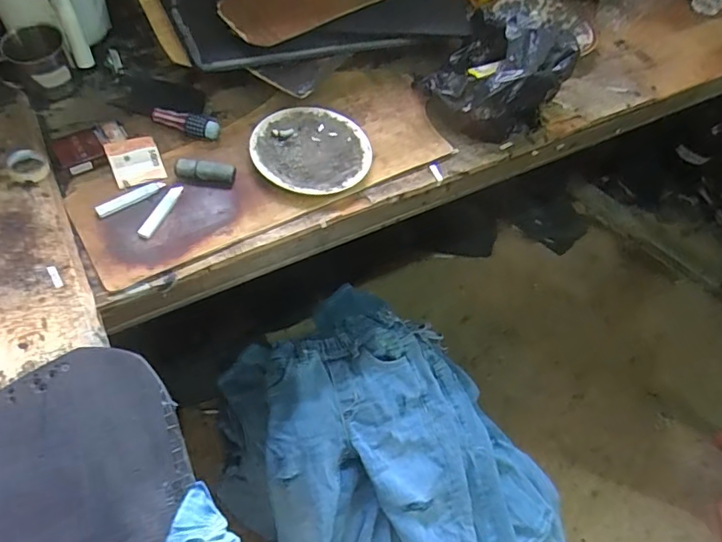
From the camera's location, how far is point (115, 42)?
0.788 metres

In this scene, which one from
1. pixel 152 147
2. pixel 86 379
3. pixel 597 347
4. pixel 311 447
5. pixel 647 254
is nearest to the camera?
pixel 86 379

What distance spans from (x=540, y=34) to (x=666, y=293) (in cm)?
123.3

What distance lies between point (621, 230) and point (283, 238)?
1.501 meters

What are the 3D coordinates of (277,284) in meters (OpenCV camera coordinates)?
(-0.238, 0.038, 1.397)

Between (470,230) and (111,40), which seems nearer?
(111,40)

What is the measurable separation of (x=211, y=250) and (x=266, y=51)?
0.323m

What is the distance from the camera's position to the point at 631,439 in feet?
4.714

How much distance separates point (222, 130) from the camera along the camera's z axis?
0.729m

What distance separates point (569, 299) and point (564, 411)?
36.5 centimetres

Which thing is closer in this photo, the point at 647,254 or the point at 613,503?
the point at 613,503

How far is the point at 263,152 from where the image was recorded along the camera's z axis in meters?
0.701

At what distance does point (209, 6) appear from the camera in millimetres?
749

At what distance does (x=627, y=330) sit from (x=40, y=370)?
5.245 feet

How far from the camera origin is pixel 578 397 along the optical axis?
1.482m

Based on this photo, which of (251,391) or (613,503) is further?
(613,503)

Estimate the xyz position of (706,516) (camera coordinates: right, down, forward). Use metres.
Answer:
(0.877, 0.627, 1.364)

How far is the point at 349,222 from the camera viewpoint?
0.729 meters

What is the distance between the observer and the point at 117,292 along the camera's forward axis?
56.7 centimetres

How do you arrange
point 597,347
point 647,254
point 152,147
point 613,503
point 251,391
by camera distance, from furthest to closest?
point 647,254 > point 597,347 > point 613,503 > point 251,391 > point 152,147

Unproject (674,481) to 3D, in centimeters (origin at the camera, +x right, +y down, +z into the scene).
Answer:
(81.8, 55.3, 139.5)

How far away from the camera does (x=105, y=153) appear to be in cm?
64.4

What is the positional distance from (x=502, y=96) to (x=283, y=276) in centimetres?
79.5
